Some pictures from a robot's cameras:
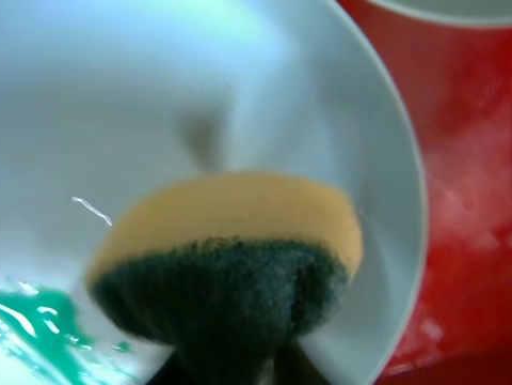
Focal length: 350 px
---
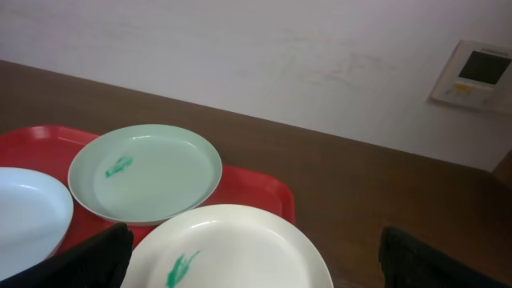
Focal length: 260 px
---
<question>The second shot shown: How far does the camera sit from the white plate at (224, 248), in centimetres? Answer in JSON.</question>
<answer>{"result_cm": 27.9}</answer>
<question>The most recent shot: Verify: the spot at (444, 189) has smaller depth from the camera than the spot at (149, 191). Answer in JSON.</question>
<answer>{"result": false}</answer>
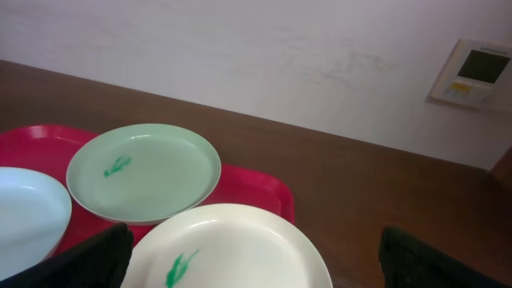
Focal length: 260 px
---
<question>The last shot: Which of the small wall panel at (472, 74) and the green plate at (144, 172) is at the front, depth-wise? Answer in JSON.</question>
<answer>{"result": "green plate"}</answer>
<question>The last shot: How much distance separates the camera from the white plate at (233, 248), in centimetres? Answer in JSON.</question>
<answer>{"result_cm": 27.9}</answer>
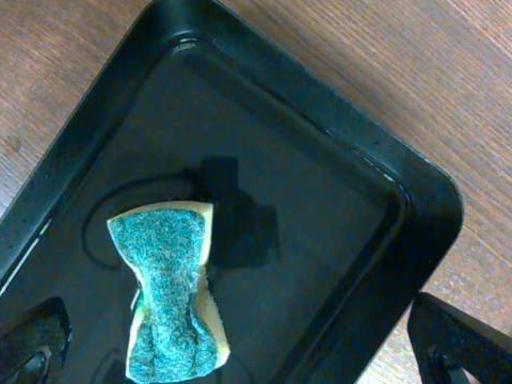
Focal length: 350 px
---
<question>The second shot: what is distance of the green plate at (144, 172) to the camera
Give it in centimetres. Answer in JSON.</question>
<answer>{"result_cm": 36.4}</answer>
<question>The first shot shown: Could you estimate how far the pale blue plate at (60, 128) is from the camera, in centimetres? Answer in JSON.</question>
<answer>{"result_cm": 9.3}</answer>
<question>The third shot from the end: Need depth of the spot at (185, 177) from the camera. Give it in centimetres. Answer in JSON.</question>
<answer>{"result_cm": 37.1}</answer>
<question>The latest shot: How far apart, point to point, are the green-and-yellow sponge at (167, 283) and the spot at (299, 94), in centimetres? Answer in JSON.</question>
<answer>{"result_cm": 12.1}</answer>
